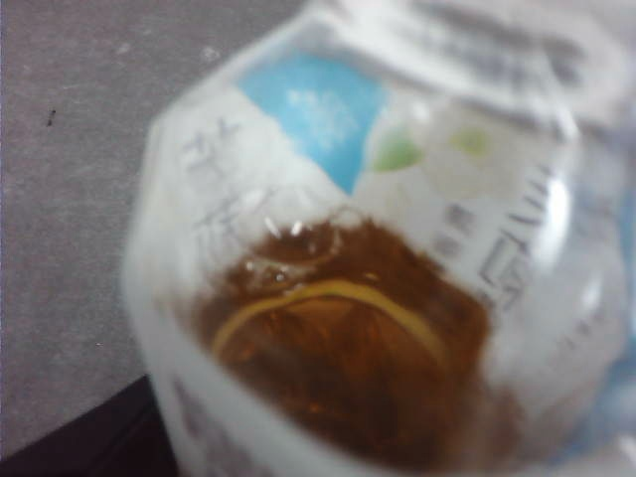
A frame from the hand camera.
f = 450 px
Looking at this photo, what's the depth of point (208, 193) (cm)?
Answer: 29.1
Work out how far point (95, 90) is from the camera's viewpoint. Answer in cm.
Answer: 33.1
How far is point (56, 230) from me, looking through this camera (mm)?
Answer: 258
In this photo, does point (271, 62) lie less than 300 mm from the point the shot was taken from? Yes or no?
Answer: No.
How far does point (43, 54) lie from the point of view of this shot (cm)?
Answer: 35.1
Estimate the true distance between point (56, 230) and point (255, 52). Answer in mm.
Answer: 216
